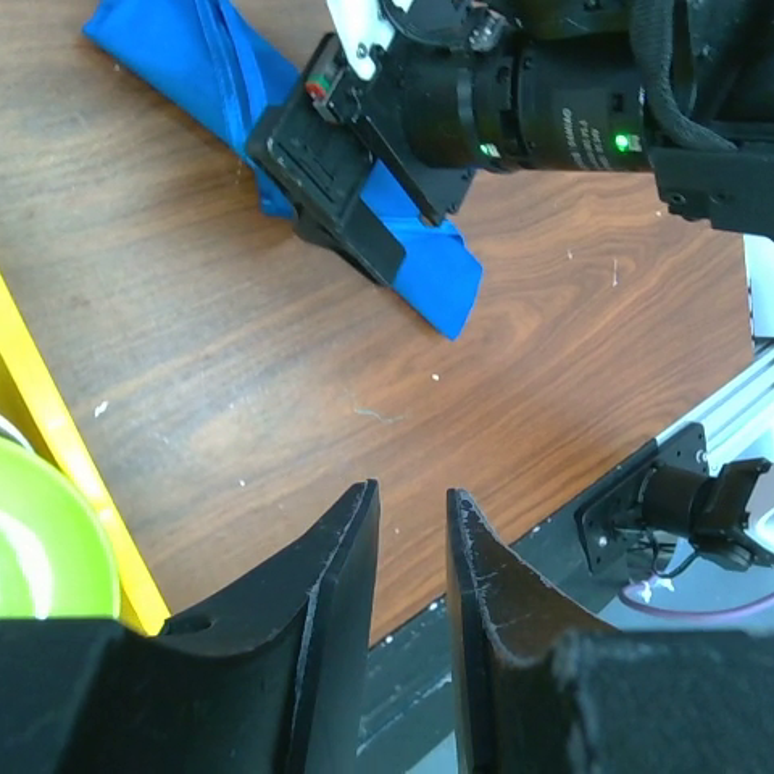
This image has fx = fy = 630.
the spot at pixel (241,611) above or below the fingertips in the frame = below
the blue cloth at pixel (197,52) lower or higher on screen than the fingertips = higher
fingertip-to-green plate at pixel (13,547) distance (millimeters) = 194
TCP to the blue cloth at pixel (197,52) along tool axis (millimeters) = 241
